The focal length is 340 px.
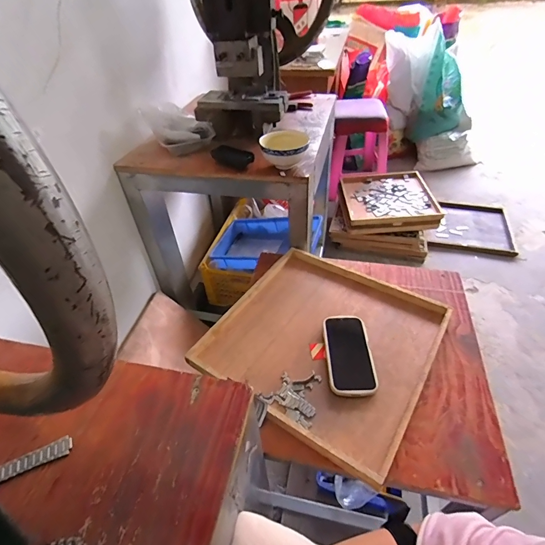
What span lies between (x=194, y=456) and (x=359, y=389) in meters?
0.34

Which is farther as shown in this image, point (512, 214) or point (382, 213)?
point (512, 214)

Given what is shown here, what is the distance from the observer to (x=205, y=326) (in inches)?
47.14

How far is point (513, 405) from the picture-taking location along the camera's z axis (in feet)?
3.67

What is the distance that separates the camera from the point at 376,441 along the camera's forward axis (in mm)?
547

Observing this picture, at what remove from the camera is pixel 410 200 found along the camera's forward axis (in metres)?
1.64

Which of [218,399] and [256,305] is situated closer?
[218,399]

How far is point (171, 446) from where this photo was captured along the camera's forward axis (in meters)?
0.36

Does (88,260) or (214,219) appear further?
(214,219)

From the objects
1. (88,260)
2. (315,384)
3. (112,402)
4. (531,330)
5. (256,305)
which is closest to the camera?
(88,260)

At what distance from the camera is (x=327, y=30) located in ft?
6.58

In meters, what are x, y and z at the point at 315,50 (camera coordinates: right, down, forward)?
(0.202, -1.058, 1.638)

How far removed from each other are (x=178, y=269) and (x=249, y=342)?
565mm

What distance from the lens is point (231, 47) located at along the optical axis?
2.606ft

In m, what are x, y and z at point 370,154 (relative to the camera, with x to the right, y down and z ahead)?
(0.623, -0.745, 2.185)

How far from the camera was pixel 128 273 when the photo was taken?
989mm

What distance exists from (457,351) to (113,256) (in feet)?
2.81

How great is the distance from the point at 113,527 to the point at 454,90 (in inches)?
100.81

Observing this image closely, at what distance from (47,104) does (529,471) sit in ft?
5.08

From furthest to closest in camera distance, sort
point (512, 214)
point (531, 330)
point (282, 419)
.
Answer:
point (512, 214)
point (531, 330)
point (282, 419)

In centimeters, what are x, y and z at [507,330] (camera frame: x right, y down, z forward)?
(89.7, 22.5, 132.8)

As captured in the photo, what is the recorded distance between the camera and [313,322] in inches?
28.59

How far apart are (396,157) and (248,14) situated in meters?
1.76
